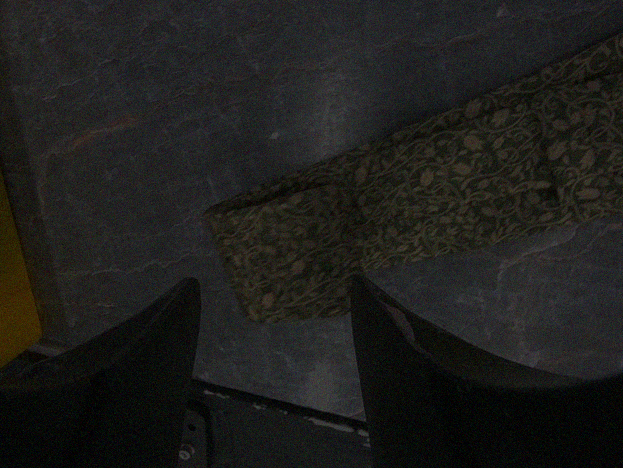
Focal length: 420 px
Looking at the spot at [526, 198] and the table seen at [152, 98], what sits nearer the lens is the spot at [526, 198].
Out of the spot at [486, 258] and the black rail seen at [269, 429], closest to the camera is the spot at [486, 258].
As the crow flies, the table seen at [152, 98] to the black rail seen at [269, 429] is 0.21m.
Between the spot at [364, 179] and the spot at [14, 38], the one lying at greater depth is the spot at [14, 38].
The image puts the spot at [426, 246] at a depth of 0.20m.
